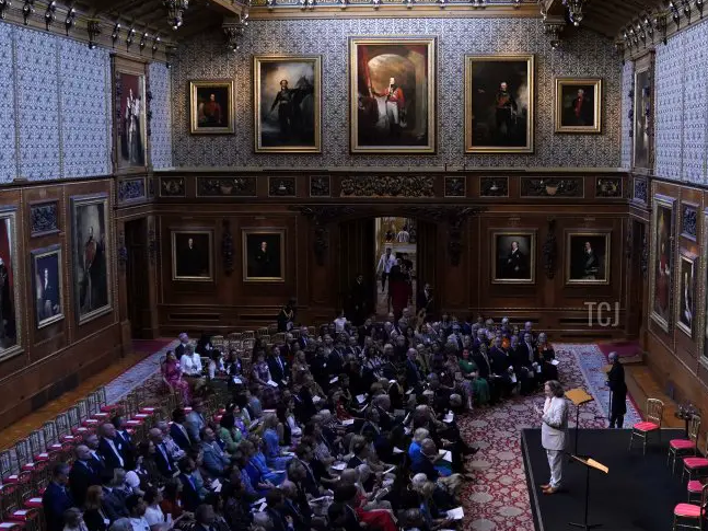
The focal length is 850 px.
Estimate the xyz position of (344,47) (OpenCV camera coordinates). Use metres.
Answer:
(-0.23, -5.61, 21.90)

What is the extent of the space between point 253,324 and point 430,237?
513 cm

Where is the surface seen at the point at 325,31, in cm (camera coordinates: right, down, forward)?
(-71, -602, 2190)

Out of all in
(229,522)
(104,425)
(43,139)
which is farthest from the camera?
(43,139)

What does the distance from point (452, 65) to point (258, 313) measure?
8.11 metres

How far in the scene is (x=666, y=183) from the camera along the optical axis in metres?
16.5

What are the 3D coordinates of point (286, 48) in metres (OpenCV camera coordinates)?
(-1.73, -5.60, 22.12)

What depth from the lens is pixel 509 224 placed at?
839 inches

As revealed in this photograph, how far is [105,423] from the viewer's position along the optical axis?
12431 mm

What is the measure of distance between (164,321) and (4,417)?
7766 mm

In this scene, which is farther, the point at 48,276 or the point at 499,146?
the point at 499,146

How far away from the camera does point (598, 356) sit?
1955cm

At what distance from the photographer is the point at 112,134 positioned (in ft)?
64.0

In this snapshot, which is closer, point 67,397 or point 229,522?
point 229,522

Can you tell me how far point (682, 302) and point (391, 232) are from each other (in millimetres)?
20508

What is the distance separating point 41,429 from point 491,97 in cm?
1325

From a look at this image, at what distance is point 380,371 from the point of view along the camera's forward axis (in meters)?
15.4

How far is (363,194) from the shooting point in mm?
21714

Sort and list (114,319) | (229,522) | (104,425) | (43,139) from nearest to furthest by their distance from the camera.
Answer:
(229,522) < (104,425) < (43,139) < (114,319)

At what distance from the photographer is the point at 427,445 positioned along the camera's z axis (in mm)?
10949

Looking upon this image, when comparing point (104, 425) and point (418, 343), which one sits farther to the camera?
point (418, 343)

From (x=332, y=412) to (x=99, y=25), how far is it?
9857 mm

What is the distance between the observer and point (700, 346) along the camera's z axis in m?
13.7
